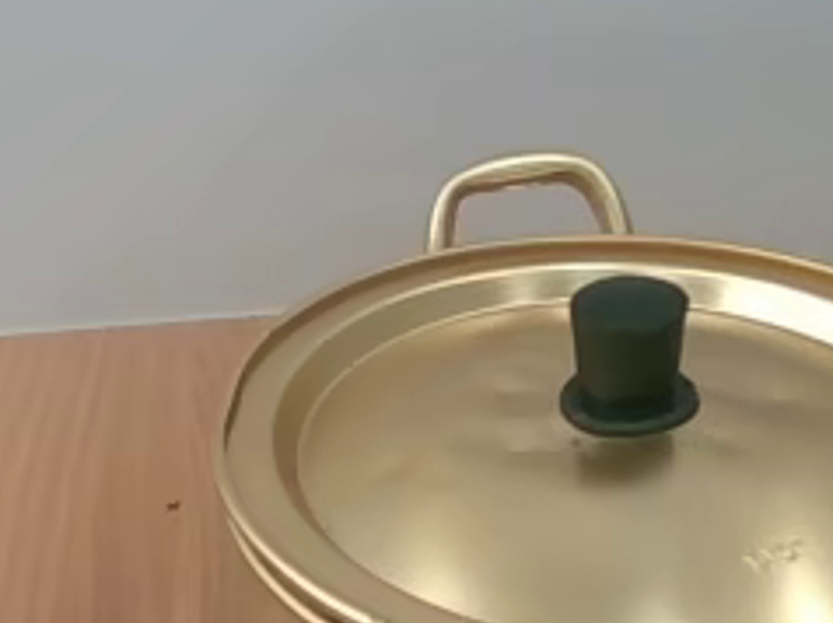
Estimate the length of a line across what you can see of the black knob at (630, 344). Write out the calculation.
Real size ≈ 3.3 cm
Edge pixels: (630, 274), (630, 435)
Apparent size = 435 - 274 = 161 px
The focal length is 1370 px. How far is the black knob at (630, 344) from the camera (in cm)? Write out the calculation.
Distance from the camera = focal length × real size / apparent size = 1370 × 3.3 / 161 = 28.1 cm
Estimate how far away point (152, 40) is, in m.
0.449
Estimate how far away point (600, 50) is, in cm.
44.8
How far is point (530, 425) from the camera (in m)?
0.278
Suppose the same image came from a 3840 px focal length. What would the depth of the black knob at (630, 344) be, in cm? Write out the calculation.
Distance from the camera = focal length × real size / apparent size = 3840 × 3.3 / 161 = 78.7 cm
